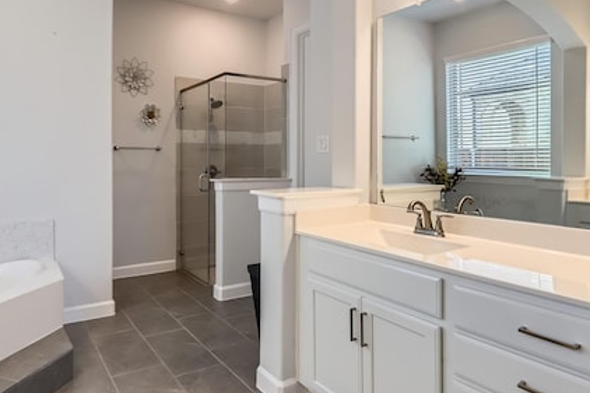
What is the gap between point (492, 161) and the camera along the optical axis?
1.91 m

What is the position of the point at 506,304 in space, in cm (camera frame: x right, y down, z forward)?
(59, 30, 126)

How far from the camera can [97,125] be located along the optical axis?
115 inches

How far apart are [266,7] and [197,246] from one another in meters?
2.61

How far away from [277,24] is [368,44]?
8.47 ft

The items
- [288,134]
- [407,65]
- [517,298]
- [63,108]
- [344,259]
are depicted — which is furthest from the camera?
[288,134]

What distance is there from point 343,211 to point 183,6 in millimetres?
3144

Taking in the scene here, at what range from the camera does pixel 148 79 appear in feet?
13.0

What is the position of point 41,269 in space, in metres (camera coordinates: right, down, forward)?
(-1.61, 0.46, 2.49)

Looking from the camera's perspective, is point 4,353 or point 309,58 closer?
point 4,353

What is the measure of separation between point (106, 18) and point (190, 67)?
1355mm

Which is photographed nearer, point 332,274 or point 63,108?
point 332,274

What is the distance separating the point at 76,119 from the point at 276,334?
2.10 meters

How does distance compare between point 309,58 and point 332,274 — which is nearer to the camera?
point 332,274

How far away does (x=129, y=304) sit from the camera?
3.29 m

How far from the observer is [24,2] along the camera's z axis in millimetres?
2595

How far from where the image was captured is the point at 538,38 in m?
1.68

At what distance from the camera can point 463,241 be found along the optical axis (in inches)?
74.6

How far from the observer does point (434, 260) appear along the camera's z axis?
1.49 m

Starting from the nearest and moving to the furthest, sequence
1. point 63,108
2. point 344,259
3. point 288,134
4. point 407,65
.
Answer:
point 344,259 < point 407,65 < point 63,108 < point 288,134

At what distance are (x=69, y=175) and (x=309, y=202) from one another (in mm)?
1899

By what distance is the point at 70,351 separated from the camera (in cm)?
214

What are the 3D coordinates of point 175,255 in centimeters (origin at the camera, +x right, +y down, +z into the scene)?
(-128, 62, 432)
